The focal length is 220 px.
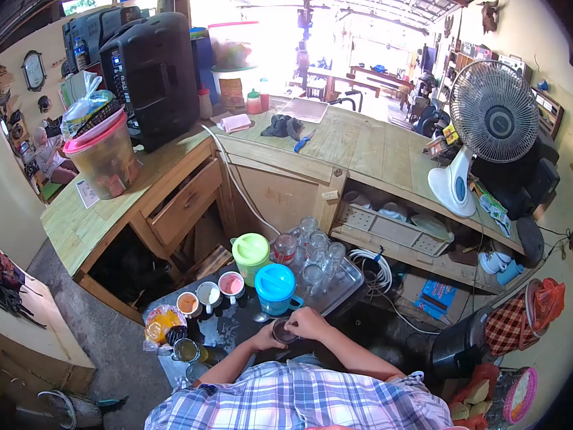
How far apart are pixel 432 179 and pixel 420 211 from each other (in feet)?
0.838

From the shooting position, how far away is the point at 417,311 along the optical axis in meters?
1.251

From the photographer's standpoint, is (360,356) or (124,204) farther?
(124,204)

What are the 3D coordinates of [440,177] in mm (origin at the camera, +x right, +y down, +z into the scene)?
(635, -146, 735)

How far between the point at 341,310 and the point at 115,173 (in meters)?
0.913

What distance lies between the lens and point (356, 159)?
0.787 meters

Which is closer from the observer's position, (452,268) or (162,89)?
(162,89)

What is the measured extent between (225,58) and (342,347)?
120.2cm

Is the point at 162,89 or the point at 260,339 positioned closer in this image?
the point at 260,339

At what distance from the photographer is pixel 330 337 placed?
1.512 feet

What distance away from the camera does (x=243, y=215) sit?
1.219m

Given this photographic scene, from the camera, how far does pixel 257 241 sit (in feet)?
2.106

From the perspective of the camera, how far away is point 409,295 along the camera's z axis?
1.258 meters

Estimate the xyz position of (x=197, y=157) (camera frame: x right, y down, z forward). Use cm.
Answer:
(-37.0, -23.8, 84.8)

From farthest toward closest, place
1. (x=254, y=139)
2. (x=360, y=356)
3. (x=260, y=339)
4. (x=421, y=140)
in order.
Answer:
(x=421, y=140), (x=254, y=139), (x=260, y=339), (x=360, y=356)

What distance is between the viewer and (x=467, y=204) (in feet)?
2.114

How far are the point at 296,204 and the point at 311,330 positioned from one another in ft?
2.043

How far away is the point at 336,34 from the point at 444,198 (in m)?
10.164

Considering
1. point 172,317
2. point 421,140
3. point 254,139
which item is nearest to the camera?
point 172,317

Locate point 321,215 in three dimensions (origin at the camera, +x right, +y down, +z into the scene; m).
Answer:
(0.154, 0.003, 0.968)

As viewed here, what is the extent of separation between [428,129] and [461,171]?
10.065 feet

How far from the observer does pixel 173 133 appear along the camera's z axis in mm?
865

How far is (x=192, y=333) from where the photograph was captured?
639mm
